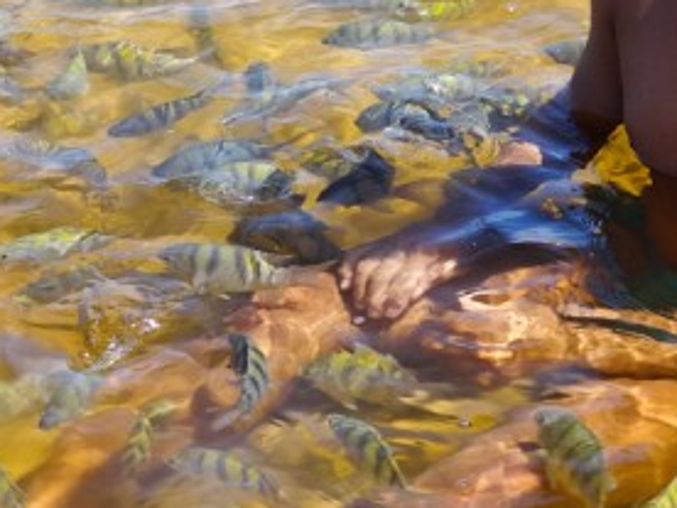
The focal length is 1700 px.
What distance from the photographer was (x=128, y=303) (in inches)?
200

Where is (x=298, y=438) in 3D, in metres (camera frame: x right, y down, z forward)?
(-0.11, 0.48, 4.48)

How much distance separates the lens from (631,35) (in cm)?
476

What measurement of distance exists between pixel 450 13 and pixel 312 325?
2.62m

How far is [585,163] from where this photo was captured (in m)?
5.24

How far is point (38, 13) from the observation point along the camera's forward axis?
7.24 m

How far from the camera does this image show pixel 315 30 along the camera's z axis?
7.01m

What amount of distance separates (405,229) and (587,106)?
27.1 inches

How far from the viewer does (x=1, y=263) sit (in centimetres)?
536

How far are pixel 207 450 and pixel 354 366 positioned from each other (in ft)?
1.49

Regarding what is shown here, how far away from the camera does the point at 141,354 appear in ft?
15.9

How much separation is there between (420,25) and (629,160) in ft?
6.18

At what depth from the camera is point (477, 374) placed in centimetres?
461

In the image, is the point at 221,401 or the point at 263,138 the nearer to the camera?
the point at 221,401

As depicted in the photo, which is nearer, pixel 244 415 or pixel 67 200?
pixel 244 415

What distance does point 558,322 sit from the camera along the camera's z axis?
15.3 feet

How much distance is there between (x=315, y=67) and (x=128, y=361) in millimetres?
2243

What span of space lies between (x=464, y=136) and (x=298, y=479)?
1.82 m

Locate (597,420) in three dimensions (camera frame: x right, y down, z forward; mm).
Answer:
(644, 415, 4235)

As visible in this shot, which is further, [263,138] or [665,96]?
[263,138]

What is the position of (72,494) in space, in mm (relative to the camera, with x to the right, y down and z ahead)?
(-661, 597, 4295)
